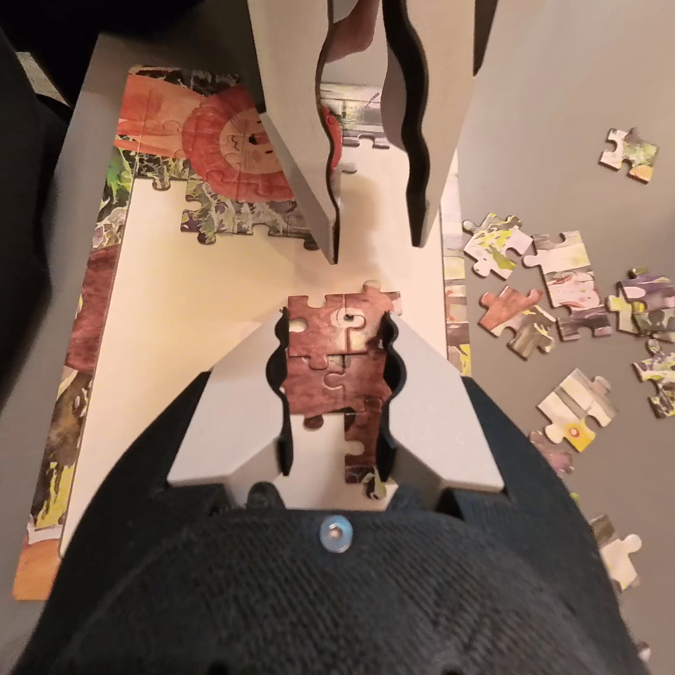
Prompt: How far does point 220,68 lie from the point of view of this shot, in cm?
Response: about 19.1 centimetres

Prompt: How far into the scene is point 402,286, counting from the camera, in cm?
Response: about 16.6 centimetres

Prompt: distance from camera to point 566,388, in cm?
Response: about 15.8 centimetres

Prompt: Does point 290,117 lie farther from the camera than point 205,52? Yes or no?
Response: no

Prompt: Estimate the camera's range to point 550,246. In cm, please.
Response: about 17.6 centimetres

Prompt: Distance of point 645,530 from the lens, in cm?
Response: about 14.4 centimetres

